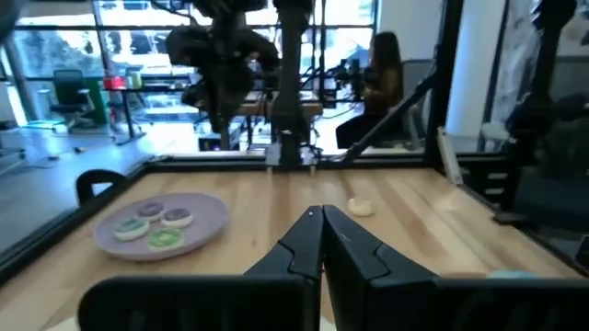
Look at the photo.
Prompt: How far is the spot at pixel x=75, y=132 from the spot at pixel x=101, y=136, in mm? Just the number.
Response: 519

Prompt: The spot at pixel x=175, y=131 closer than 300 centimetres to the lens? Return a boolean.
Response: False

